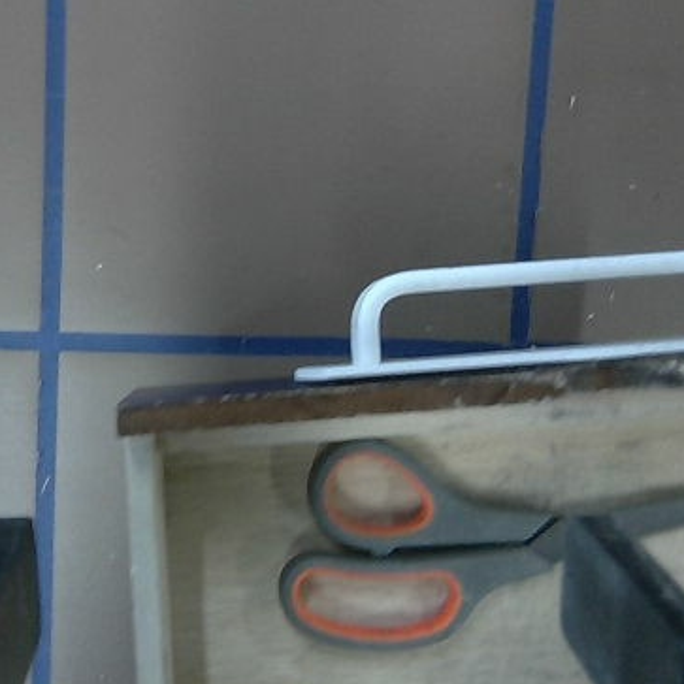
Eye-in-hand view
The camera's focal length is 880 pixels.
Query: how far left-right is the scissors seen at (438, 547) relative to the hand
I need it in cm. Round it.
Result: 6 centimetres to the right or so.
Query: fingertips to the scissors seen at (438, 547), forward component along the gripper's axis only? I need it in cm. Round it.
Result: Looks like 16 centimetres.
